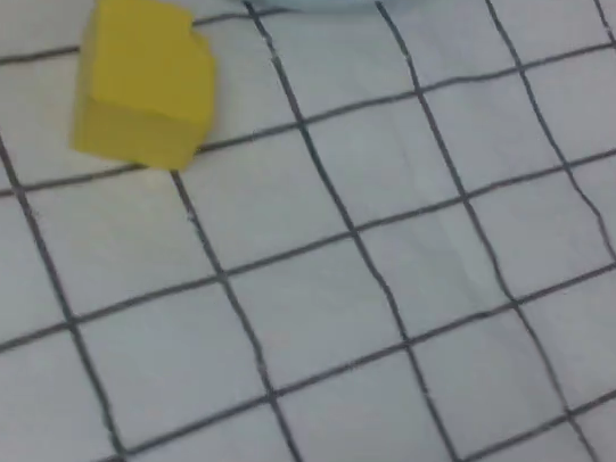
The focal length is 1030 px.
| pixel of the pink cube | no pink cube visible |
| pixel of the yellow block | (145, 80) |
